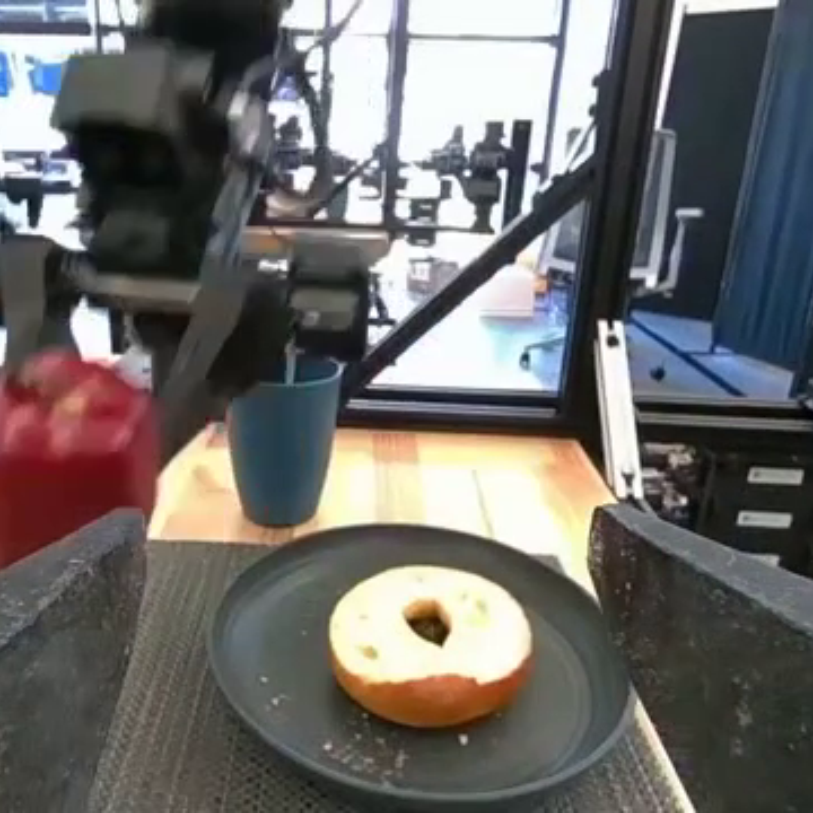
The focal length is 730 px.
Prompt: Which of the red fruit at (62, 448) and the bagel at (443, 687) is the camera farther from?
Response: The bagel sits farther back.

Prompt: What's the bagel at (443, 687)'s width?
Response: It's about 91 mm across.

